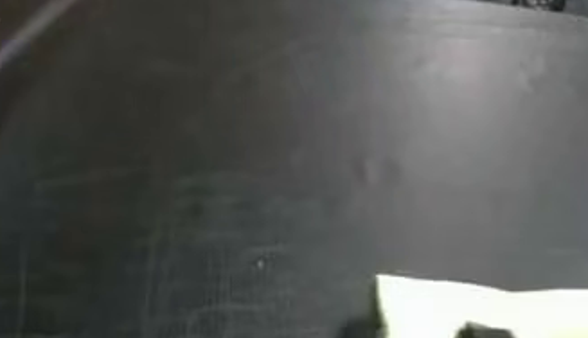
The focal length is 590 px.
Q1. Find the distance between the spot at pixel <31, 90> and the spot at pixel <587, 0>.
[a] 3101 mm
[b] 1706 mm
A1. a

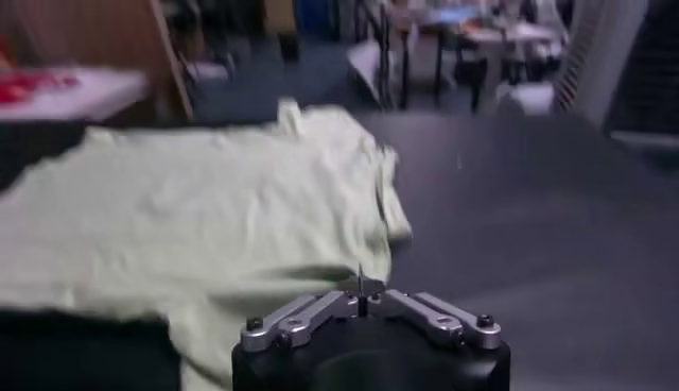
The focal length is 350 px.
Q2. Find the distance between the spot at pixel <451, 147> and the spot at pixel <135, 264>.
[a] 862 mm
[b] 539 mm
A2. b

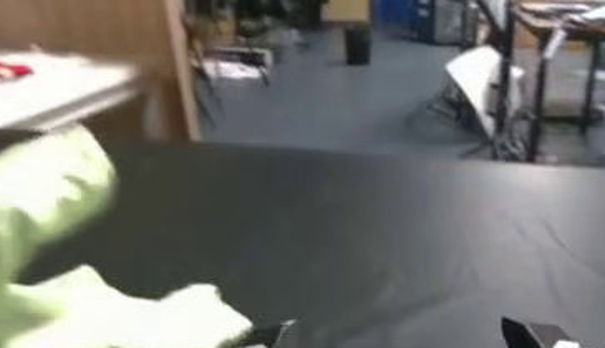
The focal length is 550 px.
Q3. Find the distance between the spot at pixel <382, 116> and the spot at pixel <193, 0>.
[a] 2403 mm
[b] 290 mm
[c] 587 mm
[d] 1187 mm
A3. a

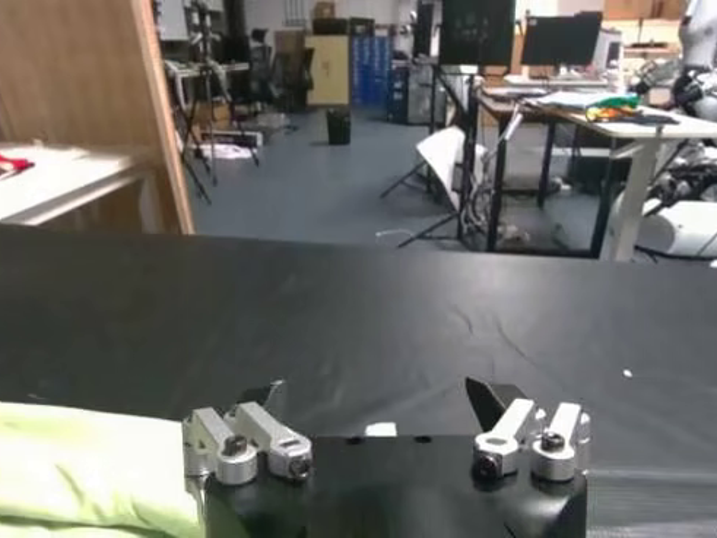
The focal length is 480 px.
Q4. Find the distance between the spot at pixel <133, 108> and the dark screen at <491, 31>.
[a] 1370 mm
[b] 660 mm
[c] 153 mm
[d] 318 mm
A4. a

